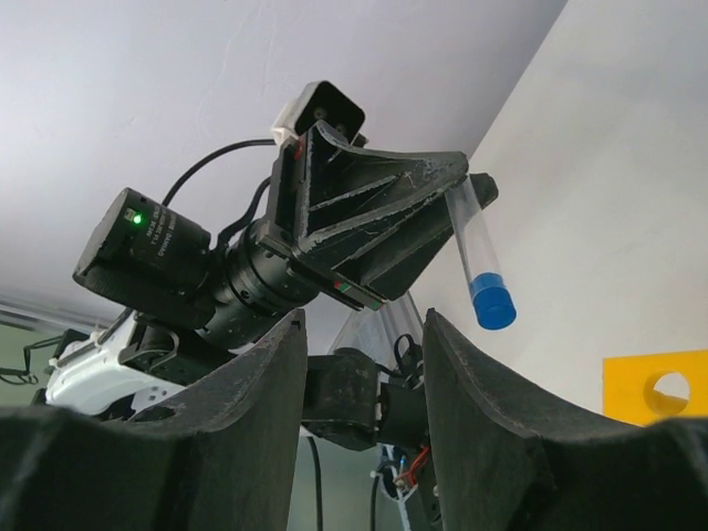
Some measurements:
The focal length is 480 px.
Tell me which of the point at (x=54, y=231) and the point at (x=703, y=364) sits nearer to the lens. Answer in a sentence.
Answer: The point at (x=703, y=364) is closer to the camera.
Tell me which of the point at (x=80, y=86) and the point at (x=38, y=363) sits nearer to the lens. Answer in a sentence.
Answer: The point at (x=80, y=86) is closer to the camera.
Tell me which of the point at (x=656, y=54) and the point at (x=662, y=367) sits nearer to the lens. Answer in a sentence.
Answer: The point at (x=662, y=367) is closer to the camera.
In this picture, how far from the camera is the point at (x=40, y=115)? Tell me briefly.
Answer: Somewhere near 59.3cm.
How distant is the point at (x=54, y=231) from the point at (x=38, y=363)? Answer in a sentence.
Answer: My estimate is 21.9cm.
